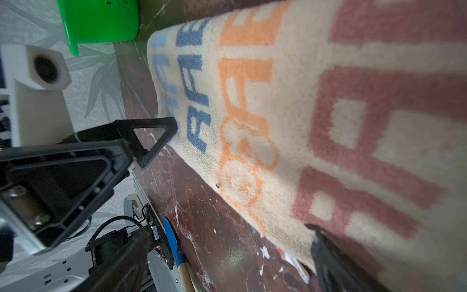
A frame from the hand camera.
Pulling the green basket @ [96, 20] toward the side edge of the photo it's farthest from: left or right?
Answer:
right
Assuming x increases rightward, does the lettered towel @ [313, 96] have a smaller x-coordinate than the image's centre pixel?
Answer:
no
